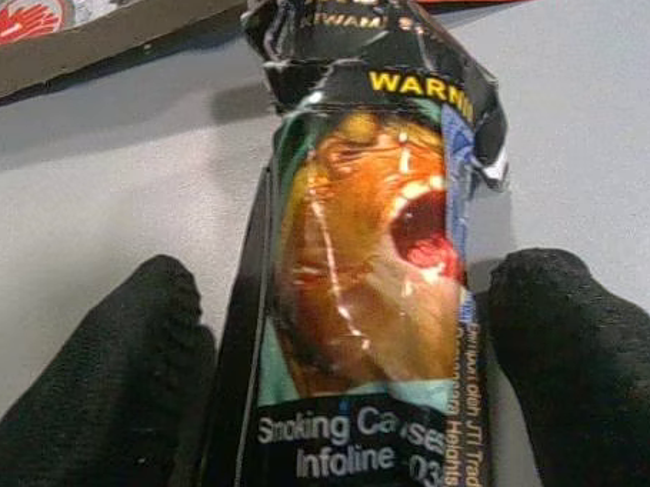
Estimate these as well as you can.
Which is nearer in depth, pixel (x=330, y=472) or pixel (x=496, y=183)?

Pixel (x=330, y=472)

Which of pixel (x=542, y=227) or pixel (x=345, y=414) is the shorter distance from the camera?

Pixel (x=345, y=414)

Is pixel (x=272, y=322) farther from the camera than pixel (x=537, y=116), or is it the other way around?

Pixel (x=537, y=116)

What's the z-distance of pixel (x=320, y=370) from the camera (centimetres)?

7.4 cm

I want to know how far pixel (x=542, y=227) is from pixel (x=496, y=183). [centimetres]

1.2 cm

Checking: how far is pixel (x=272, y=322) from pixel (x=330, y=472) (centimetres)?

2.1 cm

